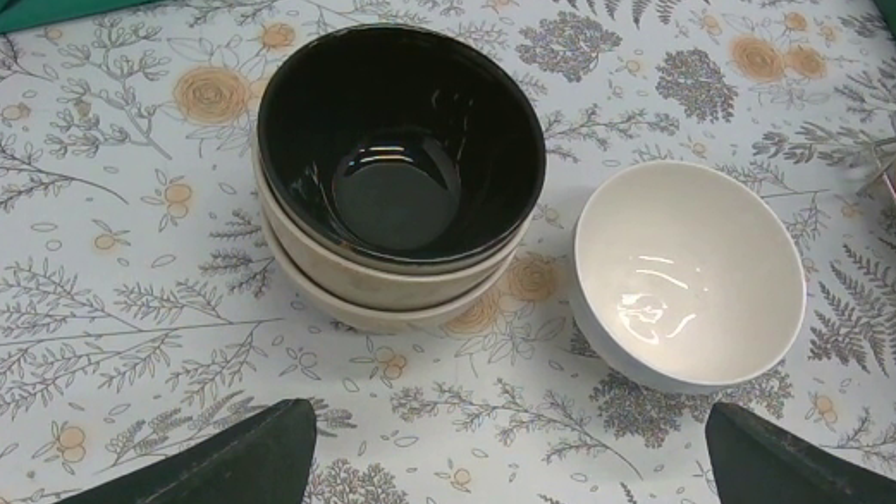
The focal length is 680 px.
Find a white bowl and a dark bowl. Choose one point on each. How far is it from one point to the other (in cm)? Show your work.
White bowl: pixel (688, 303), depth ≈ 35.7 cm
Dark bowl: pixel (401, 145), depth ≈ 30.6 cm
Difference across the image ≈ 15.9 cm
Depth difference = 35.7 − 30.6 = 5.1 cm
Total distance = √(difference across the image² + depth difference²) = √(15.9² + 5.1²) = 16.7 cm
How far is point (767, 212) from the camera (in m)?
0.339
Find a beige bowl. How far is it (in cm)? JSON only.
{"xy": [363, 286], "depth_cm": 25.9}
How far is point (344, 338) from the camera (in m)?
0.337
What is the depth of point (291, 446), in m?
0.137
